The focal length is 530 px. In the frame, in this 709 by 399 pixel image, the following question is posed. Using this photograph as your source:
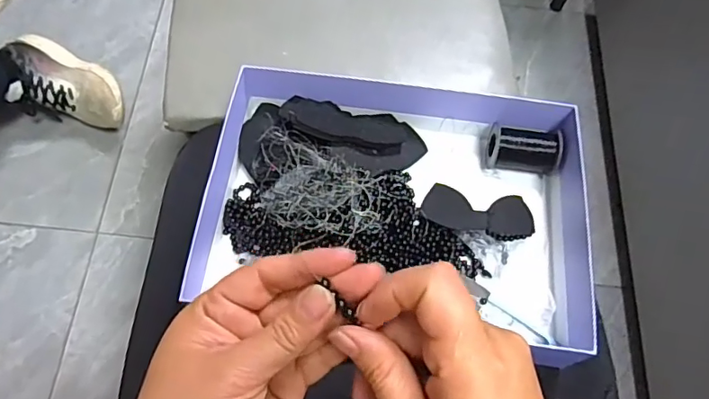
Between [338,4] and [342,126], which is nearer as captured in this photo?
[342,126]

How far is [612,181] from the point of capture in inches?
39.15

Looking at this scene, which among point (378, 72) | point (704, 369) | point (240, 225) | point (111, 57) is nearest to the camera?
point (240, 225)

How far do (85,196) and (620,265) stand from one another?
97.3 cm

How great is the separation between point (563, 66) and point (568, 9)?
146 millimetres

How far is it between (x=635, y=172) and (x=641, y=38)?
0.252 m

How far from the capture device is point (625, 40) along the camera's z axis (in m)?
1.007

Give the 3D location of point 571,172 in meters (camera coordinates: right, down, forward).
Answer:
(0.182, -0.022, 0.442)

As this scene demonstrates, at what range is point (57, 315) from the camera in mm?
893

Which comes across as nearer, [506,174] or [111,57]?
[506,174]

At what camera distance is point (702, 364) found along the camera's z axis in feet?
2.373

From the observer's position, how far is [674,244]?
0.829 metres

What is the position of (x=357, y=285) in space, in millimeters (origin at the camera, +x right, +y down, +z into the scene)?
(1, 38, 233)

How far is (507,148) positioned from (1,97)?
0.854 m

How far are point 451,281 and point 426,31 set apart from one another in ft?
1.495

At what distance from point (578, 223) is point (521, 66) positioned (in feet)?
2.493

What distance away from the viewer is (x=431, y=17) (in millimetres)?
610

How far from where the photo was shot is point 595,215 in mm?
1010

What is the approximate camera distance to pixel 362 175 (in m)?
0.441

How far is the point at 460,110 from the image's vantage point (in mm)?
486

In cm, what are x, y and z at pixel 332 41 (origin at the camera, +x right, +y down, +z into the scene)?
(-2.4, -17.5, 58.5)

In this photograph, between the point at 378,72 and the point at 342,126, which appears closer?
the point at 342,126

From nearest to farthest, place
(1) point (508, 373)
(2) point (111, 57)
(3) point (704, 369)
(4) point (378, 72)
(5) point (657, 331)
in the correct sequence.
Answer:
(1) point (508, 373), (4) point (378, 72), (3) point (704, 369), (5) point (657, 331), (2) point (111, 57)
